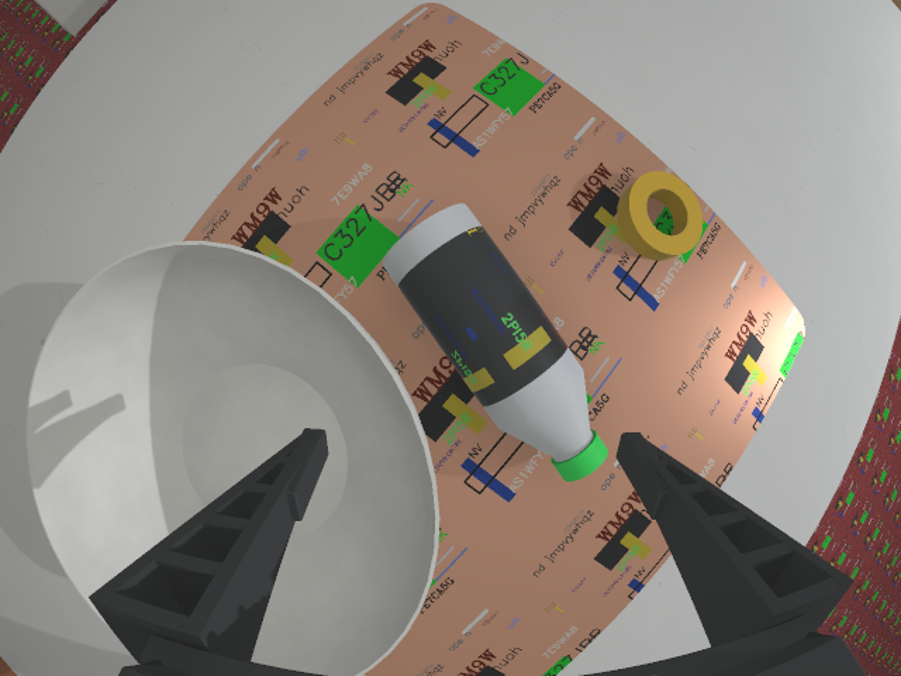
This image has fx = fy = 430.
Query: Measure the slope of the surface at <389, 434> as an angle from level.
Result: About 54 deg.
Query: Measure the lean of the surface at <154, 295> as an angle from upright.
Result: About 20 deg.
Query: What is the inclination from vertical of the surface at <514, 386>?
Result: About 67 deg.
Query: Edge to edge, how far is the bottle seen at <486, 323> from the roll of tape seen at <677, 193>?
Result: About 85 mm.
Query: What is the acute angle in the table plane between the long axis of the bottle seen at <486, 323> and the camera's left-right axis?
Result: About 55 deg.
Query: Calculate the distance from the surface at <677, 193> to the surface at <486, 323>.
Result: About 166 mm.
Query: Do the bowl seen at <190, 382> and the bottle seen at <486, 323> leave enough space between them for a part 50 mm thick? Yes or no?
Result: No.
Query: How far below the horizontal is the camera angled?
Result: About 86 deg.
